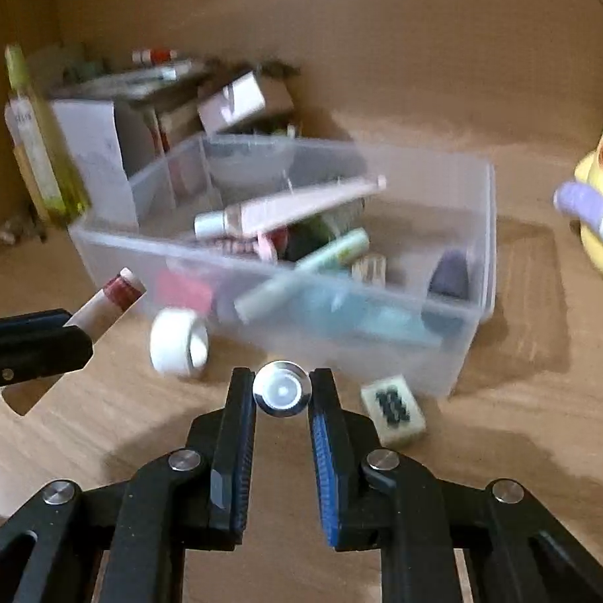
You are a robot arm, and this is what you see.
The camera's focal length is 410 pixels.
Of the white tape roll and the white round cap at (280,387), the more compact one in real life is the white round cap.
If the white tape roll were picked up and set down at the mahjong tile, it would have traveled across the image to the right.
the mahjong tile is the destination; in depth from the camera, the white round cap at (280,387) goes farther
Carrying the mahjong tile to the white round cap at (280,387) means a horizontal move to the left in the frame.
the white tape roll is the destination; in depth from the camera, the white round cap at (280,387) goes farther
